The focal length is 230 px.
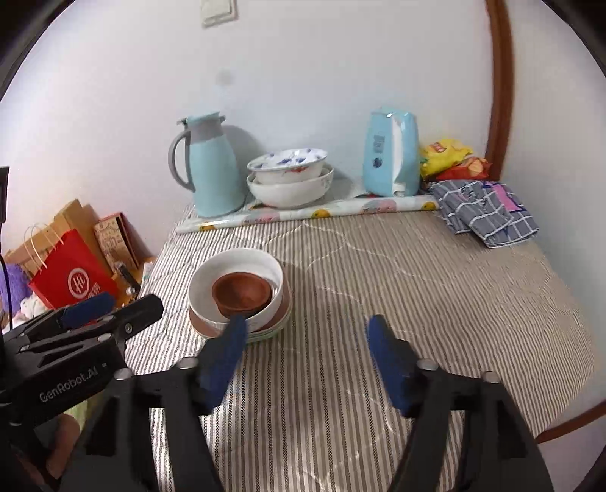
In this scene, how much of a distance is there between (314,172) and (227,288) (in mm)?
296

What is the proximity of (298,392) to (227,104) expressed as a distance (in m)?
0.601

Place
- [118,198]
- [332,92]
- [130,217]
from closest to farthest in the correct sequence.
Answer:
1. [332,92]
2. [118,198]
3. [130,217]

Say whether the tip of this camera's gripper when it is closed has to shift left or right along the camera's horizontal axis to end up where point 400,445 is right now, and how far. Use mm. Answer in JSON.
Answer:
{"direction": "right", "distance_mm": 97}

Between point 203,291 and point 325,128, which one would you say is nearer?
point 203,291

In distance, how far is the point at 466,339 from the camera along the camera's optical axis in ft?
0.820

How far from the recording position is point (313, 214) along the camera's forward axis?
1.517 feet

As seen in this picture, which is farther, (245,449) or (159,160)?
(159,160)

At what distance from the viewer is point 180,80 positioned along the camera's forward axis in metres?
0.385

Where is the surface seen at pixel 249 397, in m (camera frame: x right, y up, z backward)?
(-0.068, -0.163, -0.231)

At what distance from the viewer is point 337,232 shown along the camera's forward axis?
1.434 ft

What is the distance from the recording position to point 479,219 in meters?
0.361

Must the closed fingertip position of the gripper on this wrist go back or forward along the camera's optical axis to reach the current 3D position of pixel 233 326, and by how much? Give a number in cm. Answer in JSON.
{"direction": "back", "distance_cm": 2.4}

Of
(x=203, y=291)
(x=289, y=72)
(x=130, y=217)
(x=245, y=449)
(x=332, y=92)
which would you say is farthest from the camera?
(x=130, y=217)

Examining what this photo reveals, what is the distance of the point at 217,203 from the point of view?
48.9cm

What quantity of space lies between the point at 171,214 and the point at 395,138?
25.83 inches

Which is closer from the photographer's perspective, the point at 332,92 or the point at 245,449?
the point at 245,449

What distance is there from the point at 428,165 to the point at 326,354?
1.658 feet

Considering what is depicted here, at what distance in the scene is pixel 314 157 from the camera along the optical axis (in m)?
0.521

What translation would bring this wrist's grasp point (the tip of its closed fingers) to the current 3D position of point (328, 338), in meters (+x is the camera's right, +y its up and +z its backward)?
(0.025, -0.066, -0.154)

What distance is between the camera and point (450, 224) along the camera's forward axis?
0.424m

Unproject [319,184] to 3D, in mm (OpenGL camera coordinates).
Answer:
(24, 145, -440)

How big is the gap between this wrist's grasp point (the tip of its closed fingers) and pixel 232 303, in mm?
162

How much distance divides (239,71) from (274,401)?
63.9cm

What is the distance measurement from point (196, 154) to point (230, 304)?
0.344 metres

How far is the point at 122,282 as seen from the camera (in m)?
0.581

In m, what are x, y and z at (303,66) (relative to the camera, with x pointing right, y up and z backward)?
(-0.011, 0.450, -0.410)
